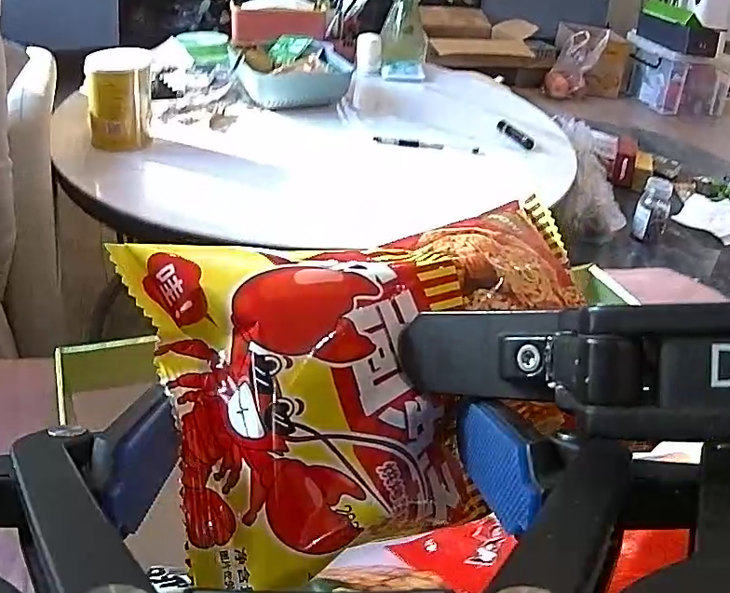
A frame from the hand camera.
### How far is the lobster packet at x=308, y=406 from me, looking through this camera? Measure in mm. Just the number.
138

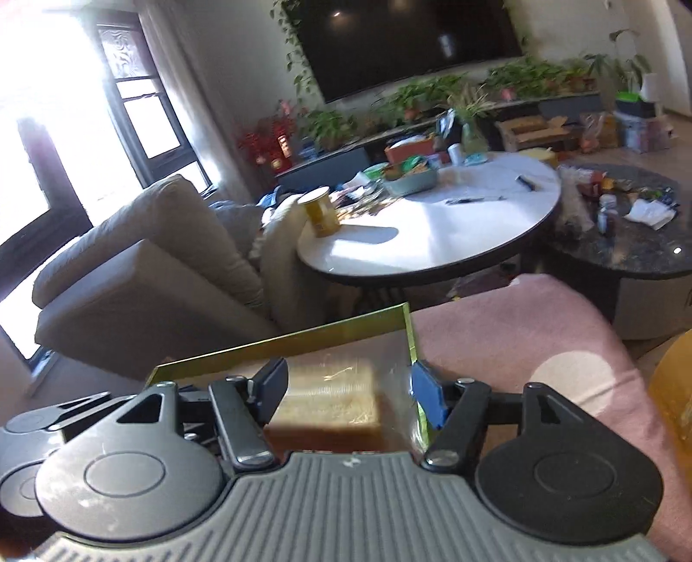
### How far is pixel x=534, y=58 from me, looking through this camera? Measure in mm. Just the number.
1696

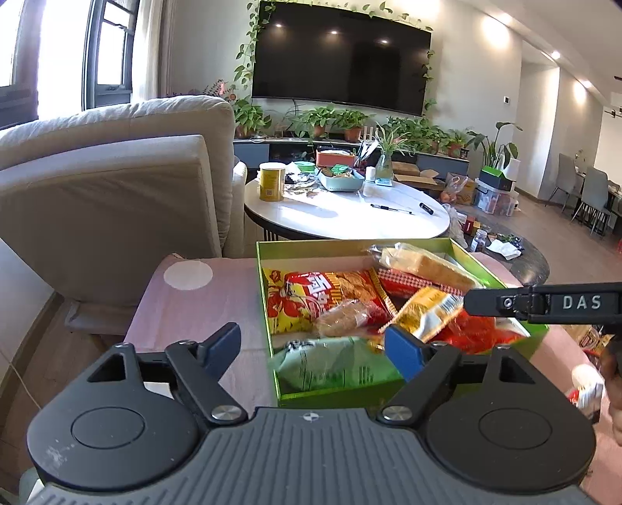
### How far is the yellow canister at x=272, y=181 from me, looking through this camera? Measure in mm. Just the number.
913

